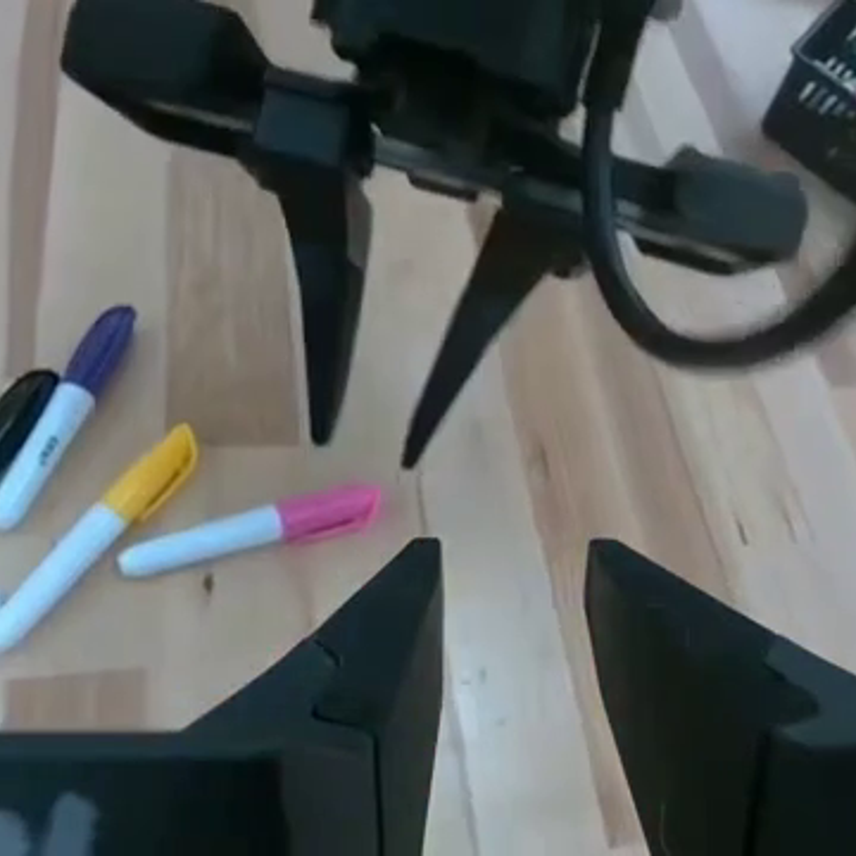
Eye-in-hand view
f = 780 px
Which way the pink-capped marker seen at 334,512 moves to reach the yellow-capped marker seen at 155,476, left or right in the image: left.
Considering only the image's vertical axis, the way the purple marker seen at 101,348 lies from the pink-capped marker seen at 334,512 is up.
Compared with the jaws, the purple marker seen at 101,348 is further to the left in the image.
